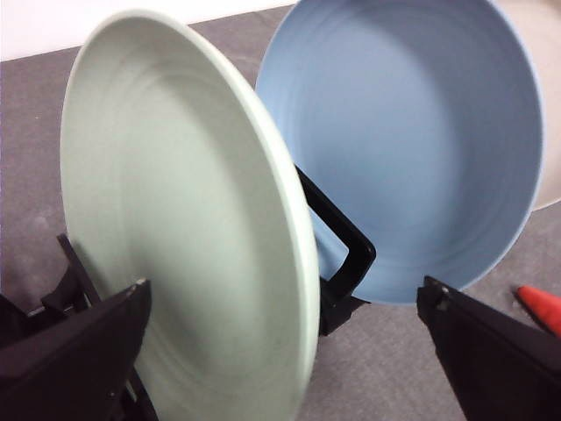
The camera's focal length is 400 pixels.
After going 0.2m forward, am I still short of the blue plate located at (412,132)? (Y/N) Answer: N
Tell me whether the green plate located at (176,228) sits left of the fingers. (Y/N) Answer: Y
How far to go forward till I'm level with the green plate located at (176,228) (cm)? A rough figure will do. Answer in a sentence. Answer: The along-axis distance from the fingertips to the green plate located at (176,228) works out to 7cm.
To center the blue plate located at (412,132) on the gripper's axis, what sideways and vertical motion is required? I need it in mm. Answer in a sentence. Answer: The alignment correction needed for the blue plate located at (412,132) in the end effector's frame is 79mm to the right and 31mm up.
